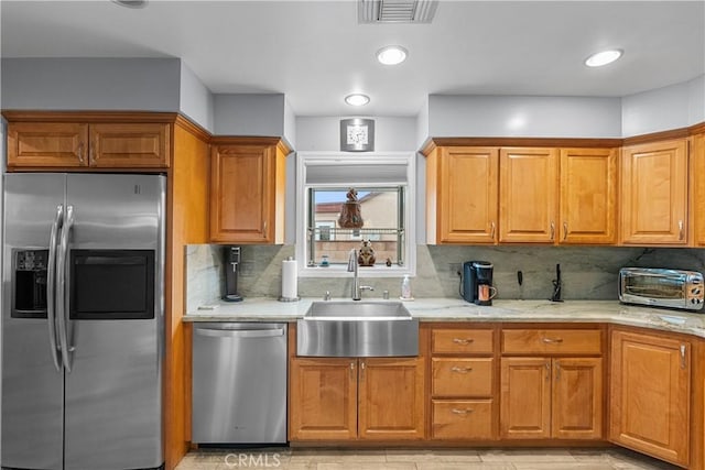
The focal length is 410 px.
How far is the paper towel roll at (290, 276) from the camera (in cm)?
320.3
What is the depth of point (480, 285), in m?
3.027
